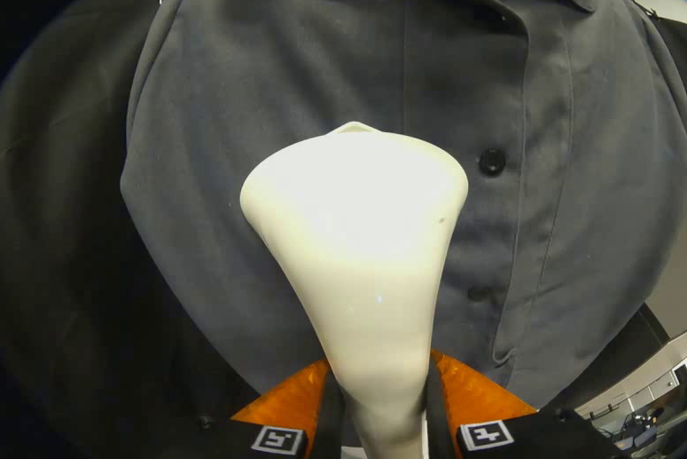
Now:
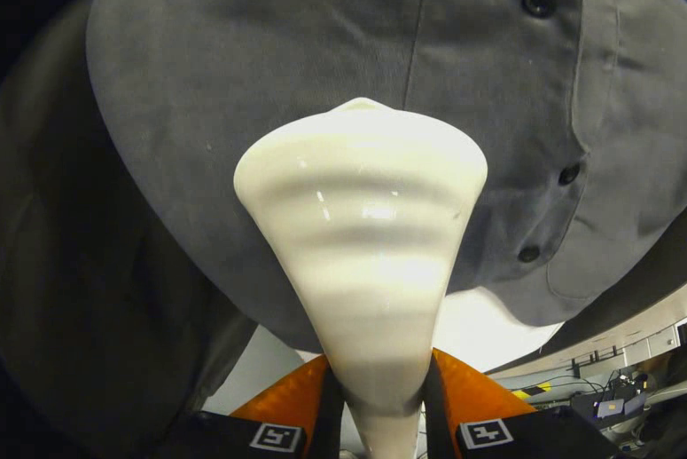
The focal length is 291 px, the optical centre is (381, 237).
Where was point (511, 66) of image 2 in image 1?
[466, 327]
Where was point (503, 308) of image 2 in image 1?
hidden
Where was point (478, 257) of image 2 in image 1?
hidden
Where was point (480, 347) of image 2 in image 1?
hidden
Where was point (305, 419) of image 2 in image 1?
on the gripper
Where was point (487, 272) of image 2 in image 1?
hidden
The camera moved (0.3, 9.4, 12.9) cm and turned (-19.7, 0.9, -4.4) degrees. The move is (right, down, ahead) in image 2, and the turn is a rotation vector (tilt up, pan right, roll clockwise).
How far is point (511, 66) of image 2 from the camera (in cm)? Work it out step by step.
Same point in image 1: (466, 327)
Lens distortion: too large to triangulate
Depth ≈ 9.5 cm
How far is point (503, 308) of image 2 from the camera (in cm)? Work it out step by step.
Same point in image 1: hidden, so can't triangulate
Depth ≈ 26.3 cm
